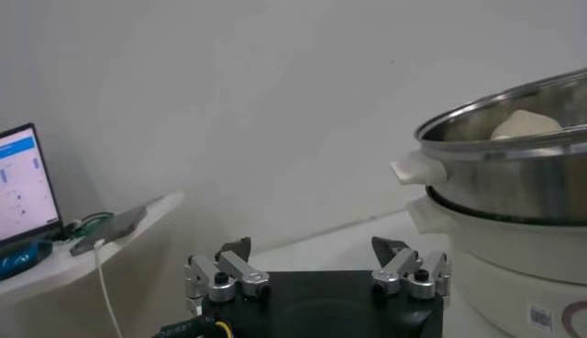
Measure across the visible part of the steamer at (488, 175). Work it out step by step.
Actual size ~ 29.7 cm
Endpoints: (488, 95), (488, 320)
Size in pixels = 320 - 95 = 225 px
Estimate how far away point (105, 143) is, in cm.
72.1
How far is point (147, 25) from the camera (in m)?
0.651
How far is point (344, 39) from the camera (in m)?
0.618
